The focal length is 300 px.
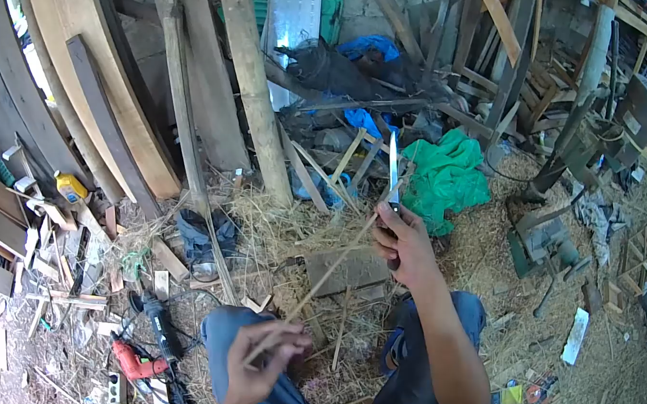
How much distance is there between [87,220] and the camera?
990 millimetres

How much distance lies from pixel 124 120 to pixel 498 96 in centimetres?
128.5

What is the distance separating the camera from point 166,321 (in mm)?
820

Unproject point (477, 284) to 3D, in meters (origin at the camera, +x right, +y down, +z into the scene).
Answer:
(0.520, 0.283, 0.875)

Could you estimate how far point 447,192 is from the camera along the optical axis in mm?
901

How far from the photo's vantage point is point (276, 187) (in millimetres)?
950

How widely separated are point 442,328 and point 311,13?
3.790ft

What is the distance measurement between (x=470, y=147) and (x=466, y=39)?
680 millimetres

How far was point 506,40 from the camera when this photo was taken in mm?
717

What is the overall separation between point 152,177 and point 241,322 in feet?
2.575

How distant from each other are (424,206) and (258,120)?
585 millimetres

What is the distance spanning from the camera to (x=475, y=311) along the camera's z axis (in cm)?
42.2

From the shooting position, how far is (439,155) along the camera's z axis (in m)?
0.890

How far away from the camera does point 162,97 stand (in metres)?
1.213

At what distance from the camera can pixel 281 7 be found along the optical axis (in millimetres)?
985

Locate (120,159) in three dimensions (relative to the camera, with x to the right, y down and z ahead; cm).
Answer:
(-65.9, -13.1, 78.9)

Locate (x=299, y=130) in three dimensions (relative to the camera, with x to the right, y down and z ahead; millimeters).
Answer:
(-96, -290, 1183)

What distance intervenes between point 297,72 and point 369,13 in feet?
1.748

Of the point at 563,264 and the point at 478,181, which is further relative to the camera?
the point at 478,181
